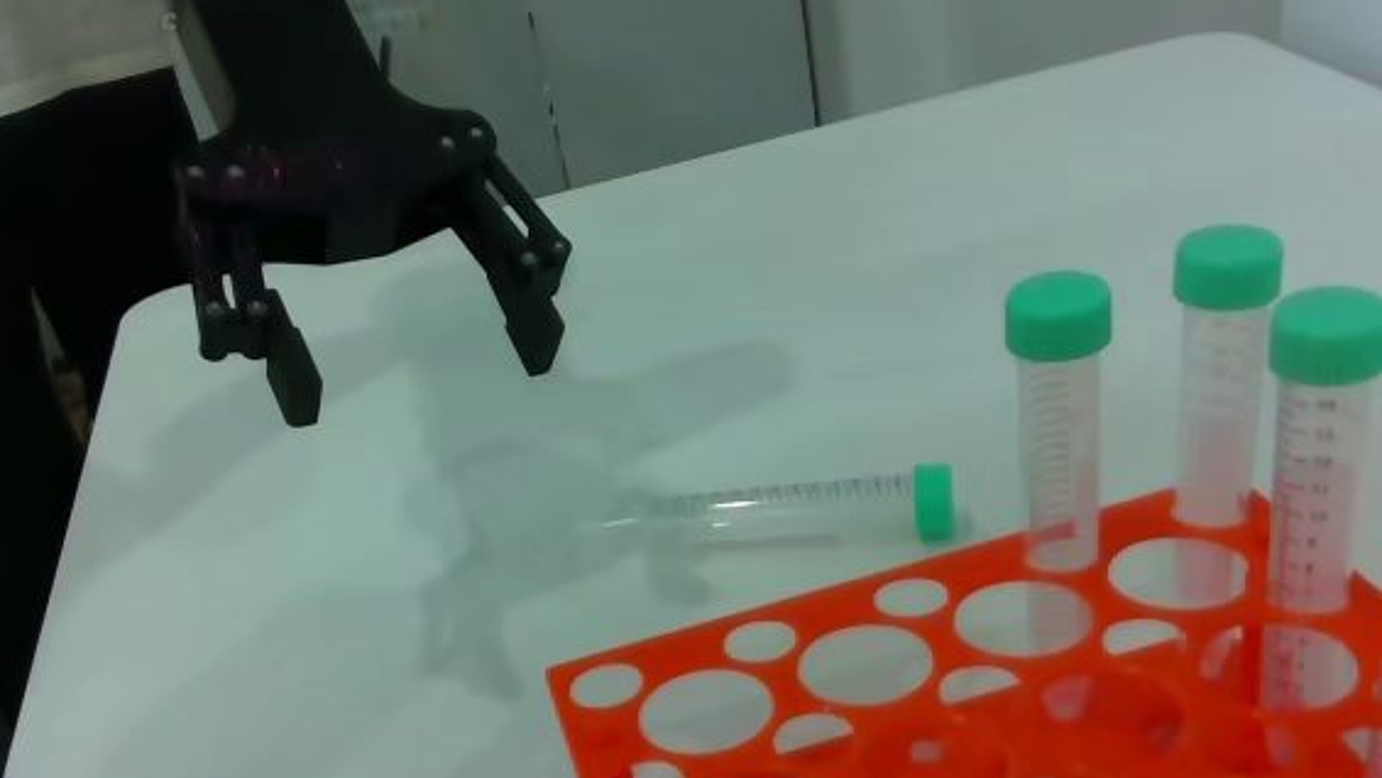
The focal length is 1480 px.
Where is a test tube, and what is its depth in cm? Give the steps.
Position in the image: (1057, 309)
Endpoints: (1059, 272), (1059, 571)
Size in the image = 571 − 272 = 299 px
Real size ≈ 6.6 cm
Depth = focal length × real size / size in the image = 1480 × 6.6 / 299 = 32.7 cm
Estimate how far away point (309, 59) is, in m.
0.41
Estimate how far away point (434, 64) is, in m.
1.94
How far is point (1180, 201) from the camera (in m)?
0.65
